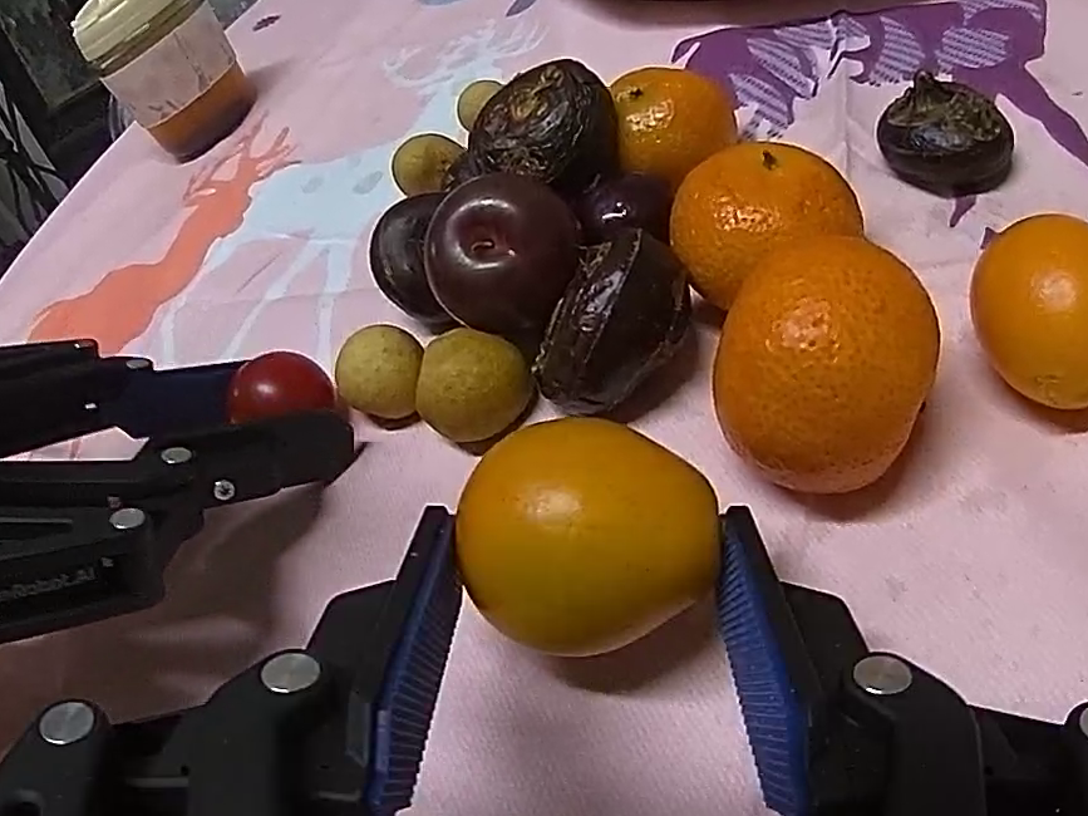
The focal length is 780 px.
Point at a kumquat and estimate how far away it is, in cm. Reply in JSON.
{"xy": [589, 536], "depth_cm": 10.4}
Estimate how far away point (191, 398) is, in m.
0.20
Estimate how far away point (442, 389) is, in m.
0.17
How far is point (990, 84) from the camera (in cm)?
20.4
